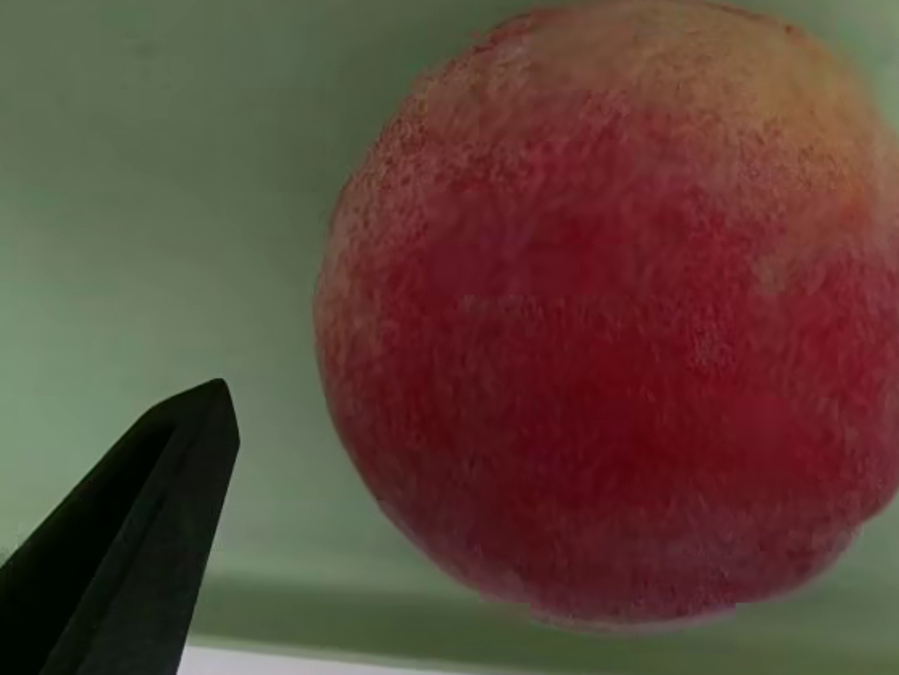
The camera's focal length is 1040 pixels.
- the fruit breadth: 6.5 centimetres
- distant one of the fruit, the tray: the tray
